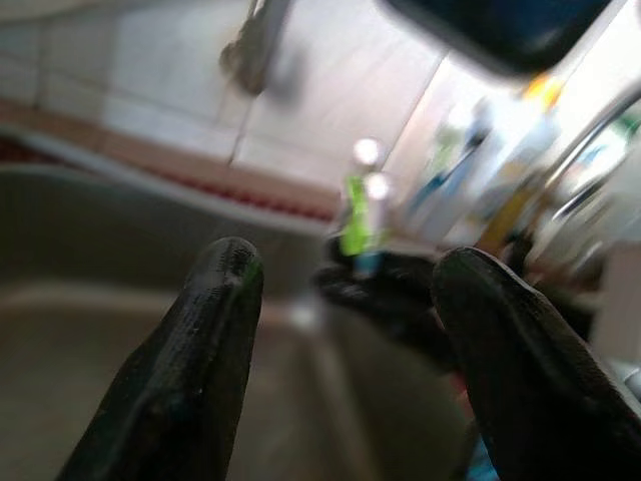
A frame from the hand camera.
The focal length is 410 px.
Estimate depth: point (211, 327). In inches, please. Depth: 2.5 inches.
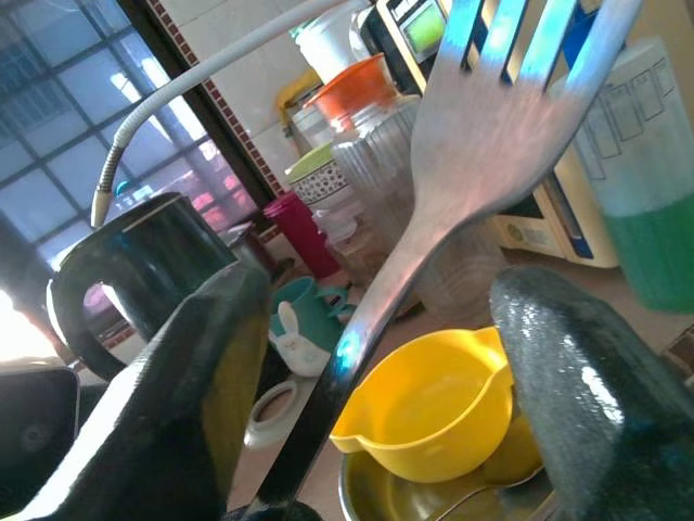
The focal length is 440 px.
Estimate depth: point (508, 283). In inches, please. Depth: 3.8 inches.
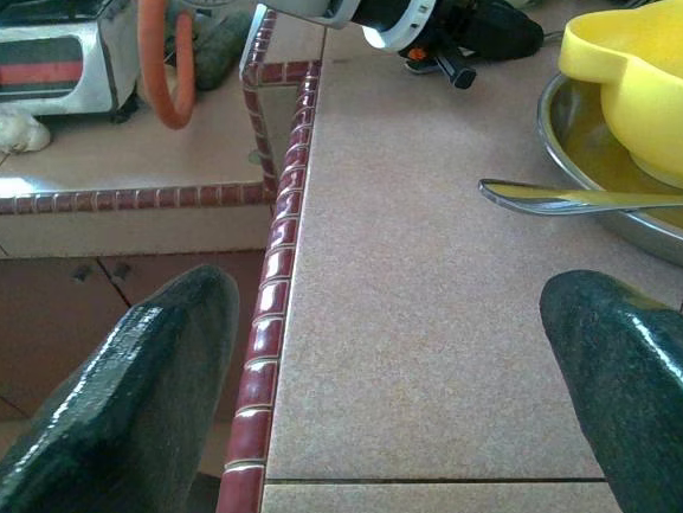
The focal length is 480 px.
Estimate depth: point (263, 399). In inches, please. Depth: 6.9 inches.
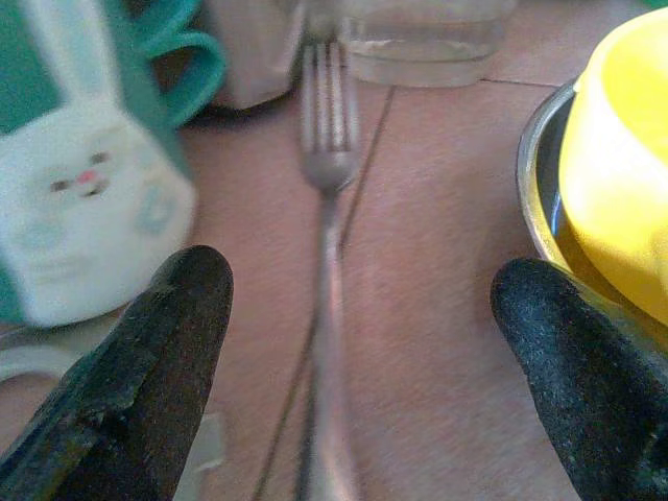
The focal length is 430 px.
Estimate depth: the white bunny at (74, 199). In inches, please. Depth: 3.7 inches.
